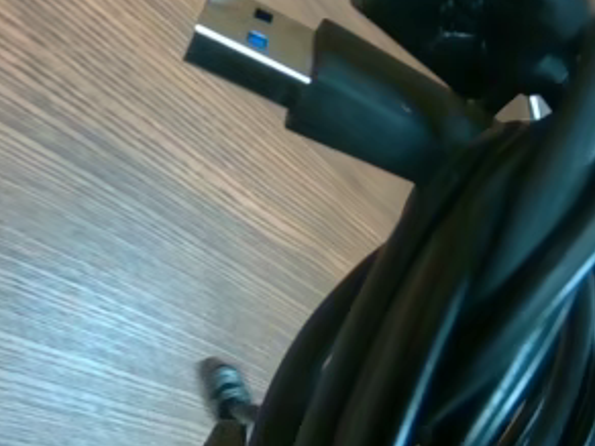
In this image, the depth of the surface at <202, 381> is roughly 30.9 centimeters.
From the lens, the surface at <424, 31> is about 9.8 centimeters away.
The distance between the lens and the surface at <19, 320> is 23.2 centimeters.
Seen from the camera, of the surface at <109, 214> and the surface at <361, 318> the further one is the surface at <109, 214>.
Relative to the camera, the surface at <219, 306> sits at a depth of 30.8 centimeters.
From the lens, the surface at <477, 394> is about 7.5 centimeters away.
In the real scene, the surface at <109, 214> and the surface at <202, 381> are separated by 10.0 centimeters, point to point.
